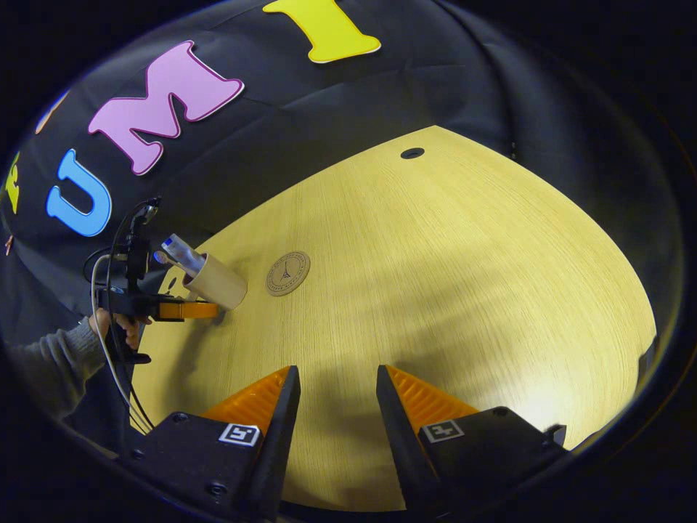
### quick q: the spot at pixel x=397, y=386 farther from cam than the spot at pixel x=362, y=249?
Nope

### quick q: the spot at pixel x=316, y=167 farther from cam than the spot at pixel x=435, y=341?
Yep

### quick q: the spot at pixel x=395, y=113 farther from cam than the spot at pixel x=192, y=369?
Yep

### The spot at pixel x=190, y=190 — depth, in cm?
48.5 cm

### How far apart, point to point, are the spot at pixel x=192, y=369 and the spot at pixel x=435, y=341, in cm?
41.3 cm

